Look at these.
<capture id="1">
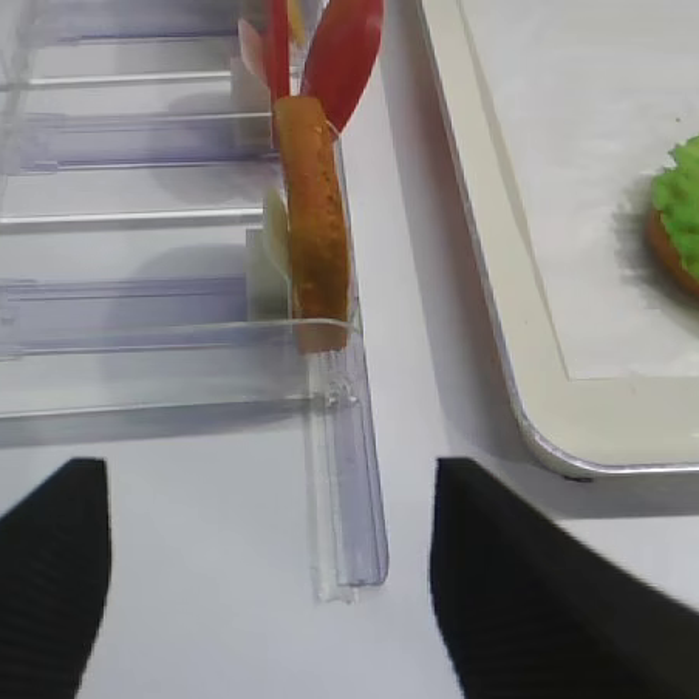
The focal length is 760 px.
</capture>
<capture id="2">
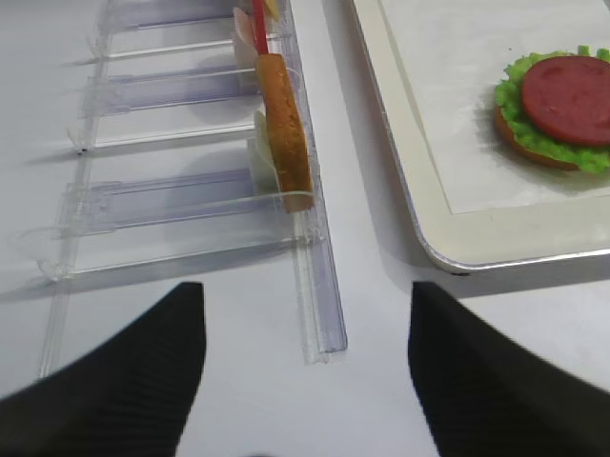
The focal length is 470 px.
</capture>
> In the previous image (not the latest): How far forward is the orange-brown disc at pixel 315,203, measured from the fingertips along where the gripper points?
Something like 148 millimeters.
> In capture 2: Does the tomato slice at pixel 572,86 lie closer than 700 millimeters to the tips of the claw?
Yes.
